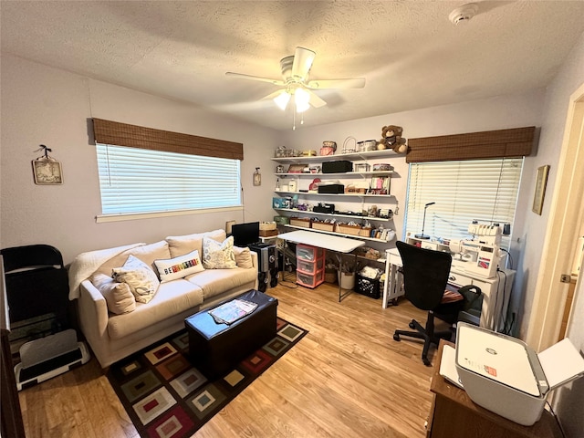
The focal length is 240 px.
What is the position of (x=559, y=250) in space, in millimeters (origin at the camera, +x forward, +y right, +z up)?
(1525, 1738, -204)

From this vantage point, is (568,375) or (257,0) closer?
(568,375)

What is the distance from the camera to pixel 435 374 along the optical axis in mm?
1126

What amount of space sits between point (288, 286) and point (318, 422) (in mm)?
2012

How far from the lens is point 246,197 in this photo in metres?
3.89

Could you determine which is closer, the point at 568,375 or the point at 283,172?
the point at 568,375

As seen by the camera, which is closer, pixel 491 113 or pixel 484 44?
pixel 484 44

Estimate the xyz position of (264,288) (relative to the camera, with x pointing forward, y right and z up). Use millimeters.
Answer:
(3295, -390, -978)

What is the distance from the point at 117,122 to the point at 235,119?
1549mm

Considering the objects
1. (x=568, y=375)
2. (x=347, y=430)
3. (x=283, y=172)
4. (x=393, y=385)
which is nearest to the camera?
(x=568, y=375)

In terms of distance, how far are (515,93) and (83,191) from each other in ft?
14.5

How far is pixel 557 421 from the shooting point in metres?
1.12

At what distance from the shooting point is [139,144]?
2609 millimetres

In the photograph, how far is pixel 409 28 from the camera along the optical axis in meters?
1.43

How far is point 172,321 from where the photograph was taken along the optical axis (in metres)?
2.27

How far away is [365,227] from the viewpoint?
334 cm

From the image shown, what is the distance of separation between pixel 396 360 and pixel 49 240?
131 inches

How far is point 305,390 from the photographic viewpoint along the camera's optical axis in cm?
176

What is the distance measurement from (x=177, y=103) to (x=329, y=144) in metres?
2.16

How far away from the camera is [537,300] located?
164cm

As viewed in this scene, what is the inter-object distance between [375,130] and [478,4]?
2.11 meters

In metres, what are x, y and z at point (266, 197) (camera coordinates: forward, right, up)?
(4.25, -0.45, 0.39)

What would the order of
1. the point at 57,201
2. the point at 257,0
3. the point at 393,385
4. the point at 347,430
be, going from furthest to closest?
the point at 57,201 > the point at 393,385 > the point at 347,430 > the point at 257,0
